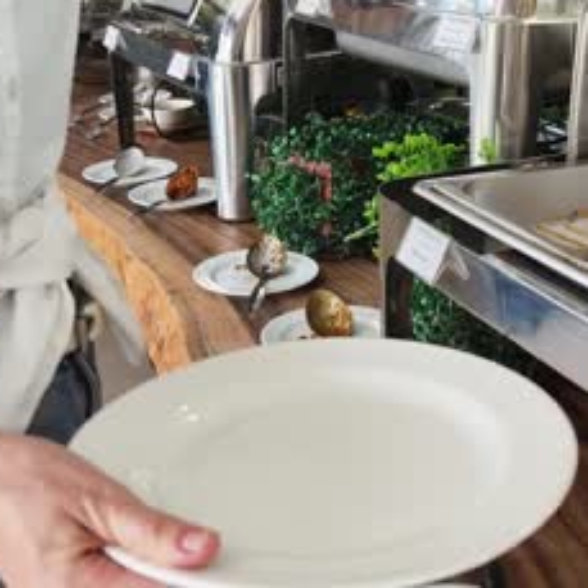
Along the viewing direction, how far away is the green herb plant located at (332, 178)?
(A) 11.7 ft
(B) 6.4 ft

B

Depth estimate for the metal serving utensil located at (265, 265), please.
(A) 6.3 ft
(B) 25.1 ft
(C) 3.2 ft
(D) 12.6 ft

A

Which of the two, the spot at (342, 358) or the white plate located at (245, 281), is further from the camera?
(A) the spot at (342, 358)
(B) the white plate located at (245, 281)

B

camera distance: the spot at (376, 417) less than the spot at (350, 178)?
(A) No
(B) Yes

B

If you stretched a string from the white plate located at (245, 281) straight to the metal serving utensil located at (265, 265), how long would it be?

0.1 ft.

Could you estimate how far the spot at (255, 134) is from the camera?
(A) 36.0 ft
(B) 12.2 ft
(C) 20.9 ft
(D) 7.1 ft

D

